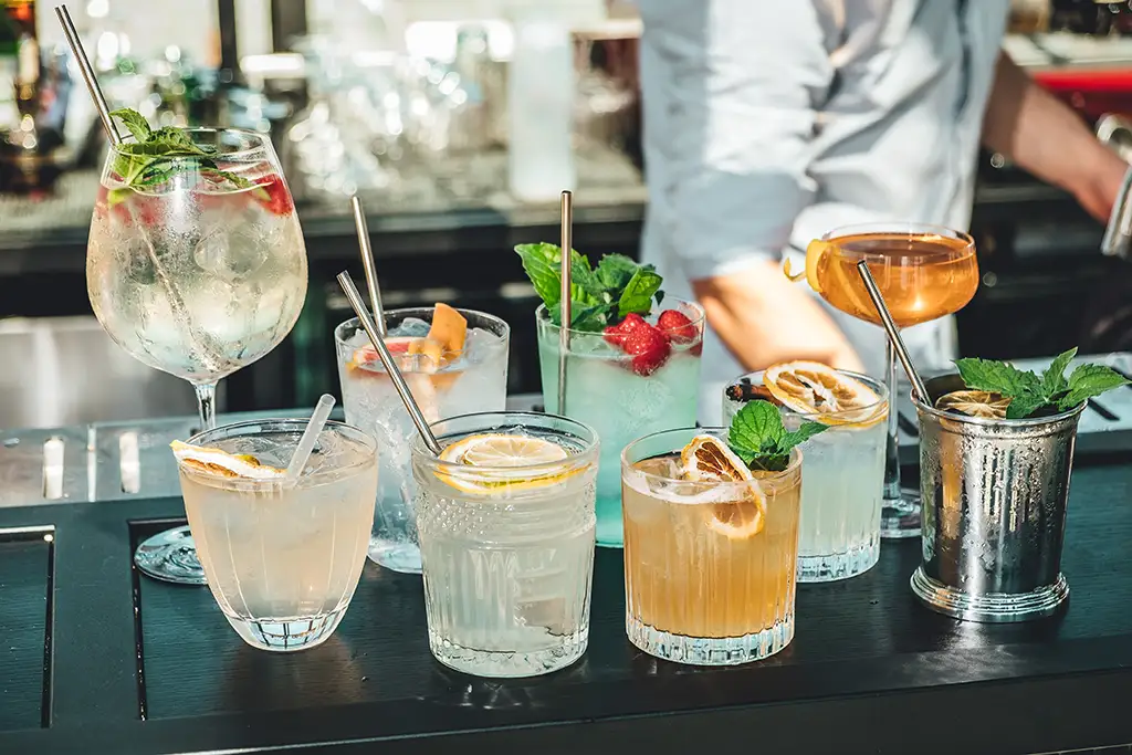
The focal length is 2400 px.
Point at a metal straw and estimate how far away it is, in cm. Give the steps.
Pixel: (565, 297)
Edge pixels: (561, 413), (567, 191)
Size in the image = √((567 − 561)² + (413 − 191)²) = 222 px
True size ≈ 10.9 cm
Depth = focal length × true size ÷ size in the image = 2400 × 10.9 ÷ 222 = 117.8 cm
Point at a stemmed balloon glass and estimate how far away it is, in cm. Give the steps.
Pixel: (195, 269)
Edge pixels: (185, 580), (198, 129)
Size in the image = √((198 − 185)² + (580 − 129)²) = 451 px
True size ≈ 22.4 cm
Depth = focal length × true size ÷ size in the image = 2400 × 22.4 ÷ 451 = 119.2 cm
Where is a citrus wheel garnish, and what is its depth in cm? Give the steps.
Pixel: (504, 463)
Edge pixels: (437, 470), (579, 468)
Size in the image = √((579 − 437)² + (470 − 468)²) = 142 px
True size ≈ 6.4 cm
Depth = focal length × true size ÷ size in the image = 2400 × 6.4 ÷ 142 = 108.2 cm
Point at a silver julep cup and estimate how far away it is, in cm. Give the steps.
Pixel: (993, 511)
Edge pixels: (956, 375), (995, 621)
Size in the image = √((995 − 956)² + (621 − 375)²) = 249 px
True size ≈ 11.8 cm
Depth = focal length × true size ÷ size in the image = 2400 × 11.8 ÷ 249 = 113.7 cm
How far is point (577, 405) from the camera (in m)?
1.214
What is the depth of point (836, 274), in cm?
127.4
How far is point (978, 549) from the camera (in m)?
1.132
